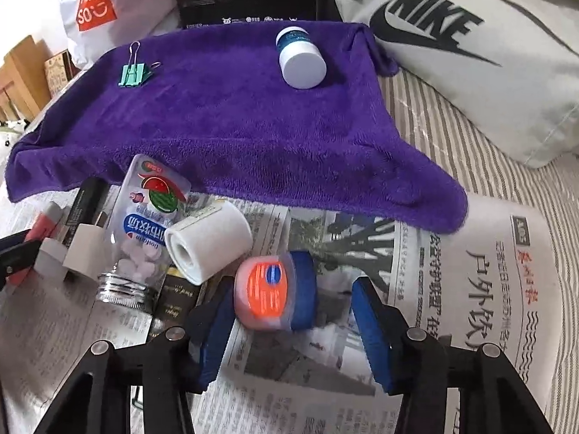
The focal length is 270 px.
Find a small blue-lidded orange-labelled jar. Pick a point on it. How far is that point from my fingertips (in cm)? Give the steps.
Where the fingertips would meet: pixel (297, 288), depth ≈ 12.9 cm
Small blue-lidded orange-labelled jar: pixel (273, 286), depth ≈ 10.5 cm
Ahead = object depth - fingertip depth = 10.5 - 12.9 = -2.4 cm
Right of the fingertips ≈ -1.0 cm
Down from the fingertips ≈ -0.7 cm
Straight-line distance = √(ahead² + right² + down²) = √((-2.4)² + (-1.0)² + (-0.7)²) = 2.7 cm
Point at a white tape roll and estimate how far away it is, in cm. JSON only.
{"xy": [202, 244], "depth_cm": 10.7}
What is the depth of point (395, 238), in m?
0.135
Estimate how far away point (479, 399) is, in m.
0.043
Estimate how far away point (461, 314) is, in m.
0.110
